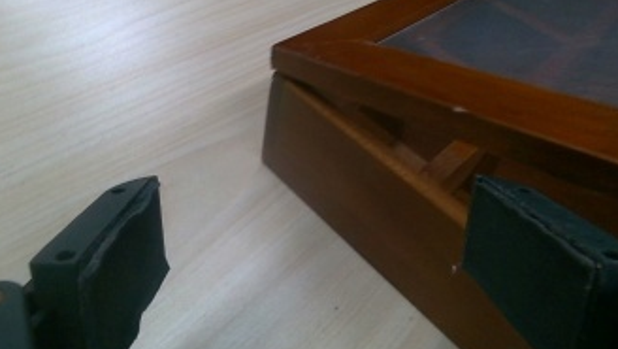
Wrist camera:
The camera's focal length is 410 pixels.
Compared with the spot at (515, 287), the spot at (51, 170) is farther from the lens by 0.085 meters.
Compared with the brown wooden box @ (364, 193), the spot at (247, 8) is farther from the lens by 0.118 meters.
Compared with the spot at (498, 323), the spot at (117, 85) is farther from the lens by 0.083 meters.
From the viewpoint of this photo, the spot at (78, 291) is 0.060 meters away.
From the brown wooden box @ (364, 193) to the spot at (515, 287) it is 0.072 meters.
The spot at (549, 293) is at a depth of 0.073 meters.
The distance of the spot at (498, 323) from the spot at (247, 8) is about 0.231 meters.
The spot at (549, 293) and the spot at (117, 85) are 0.202 meters apart.
